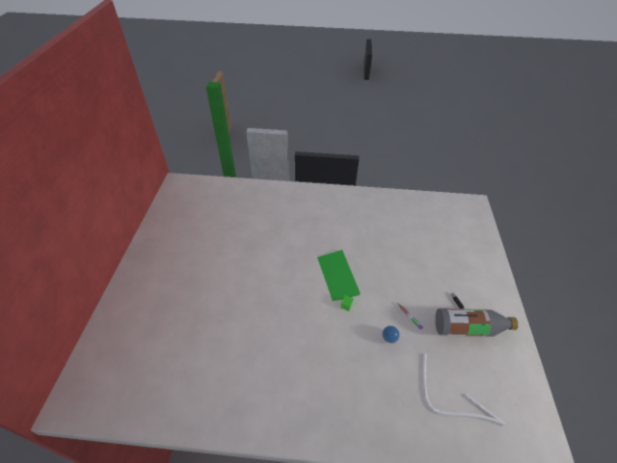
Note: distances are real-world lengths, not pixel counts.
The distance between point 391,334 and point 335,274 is 22.3 centimetres.
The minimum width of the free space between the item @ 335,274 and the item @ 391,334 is 11.1 centimetres.
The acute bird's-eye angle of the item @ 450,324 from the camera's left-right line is 1 degree.
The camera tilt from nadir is 42 degrees.
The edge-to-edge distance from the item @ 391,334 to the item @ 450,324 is 9.5 centimetres.
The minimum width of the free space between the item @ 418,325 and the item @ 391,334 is 5.5 centimetres.
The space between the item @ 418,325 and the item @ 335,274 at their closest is 9.1 centimetres.
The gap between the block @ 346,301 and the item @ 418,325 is 10.7 centimetres.
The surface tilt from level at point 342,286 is 9 degrees.
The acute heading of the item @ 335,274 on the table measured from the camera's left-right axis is 75 degrees.
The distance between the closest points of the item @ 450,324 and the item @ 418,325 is 3.2 centimetres.
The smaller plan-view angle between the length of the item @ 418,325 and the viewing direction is 35 degrees.
